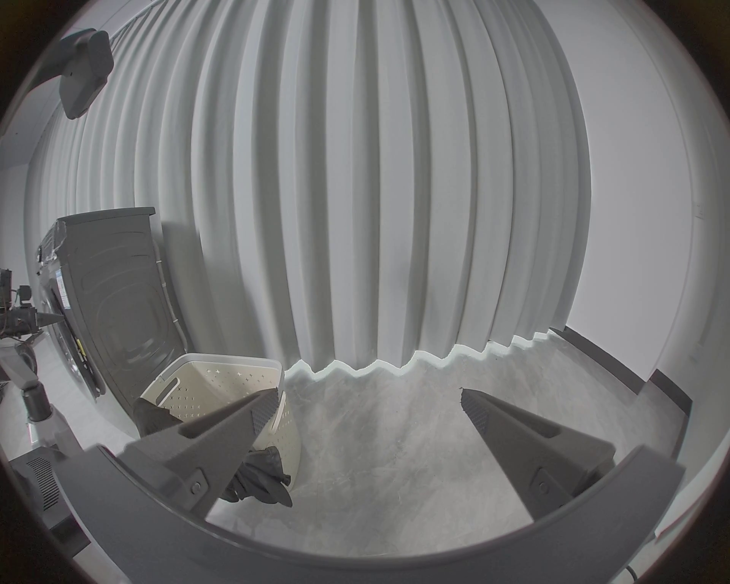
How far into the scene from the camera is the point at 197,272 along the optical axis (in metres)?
0.742

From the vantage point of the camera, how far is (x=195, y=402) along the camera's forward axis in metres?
0.464

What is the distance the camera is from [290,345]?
34.97 inches

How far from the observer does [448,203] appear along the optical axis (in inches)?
28.85

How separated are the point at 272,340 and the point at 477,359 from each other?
3.447ft

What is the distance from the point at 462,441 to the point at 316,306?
756mm

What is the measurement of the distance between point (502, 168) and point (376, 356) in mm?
1058

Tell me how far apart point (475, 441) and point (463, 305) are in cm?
60.7

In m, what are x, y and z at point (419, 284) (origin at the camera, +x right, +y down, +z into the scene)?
(0.236, -0.030, 0.838)

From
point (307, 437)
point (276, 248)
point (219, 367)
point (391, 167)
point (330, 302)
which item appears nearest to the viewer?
point (219, 367)

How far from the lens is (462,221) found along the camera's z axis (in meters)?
0.728

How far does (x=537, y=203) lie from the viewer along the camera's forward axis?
71.5 cm

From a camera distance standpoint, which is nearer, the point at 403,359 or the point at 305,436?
the point at 305,436

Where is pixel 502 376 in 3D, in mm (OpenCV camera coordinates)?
(680, 421, 815)

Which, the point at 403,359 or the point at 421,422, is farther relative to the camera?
the point at 403,359

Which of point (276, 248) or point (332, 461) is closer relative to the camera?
point (332, 461)

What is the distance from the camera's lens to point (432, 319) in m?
0.920

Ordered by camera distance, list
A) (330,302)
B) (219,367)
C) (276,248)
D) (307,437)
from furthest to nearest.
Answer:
(330,302) → (276,248) → (307,437) → (219,367)

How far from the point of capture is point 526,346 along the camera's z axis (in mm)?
1006

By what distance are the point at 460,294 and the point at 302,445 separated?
2.868ft

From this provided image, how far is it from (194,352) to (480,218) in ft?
4.930

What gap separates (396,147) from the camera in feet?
2.083

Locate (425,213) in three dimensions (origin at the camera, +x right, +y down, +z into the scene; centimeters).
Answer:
(24.5, -31.6, 75.3)
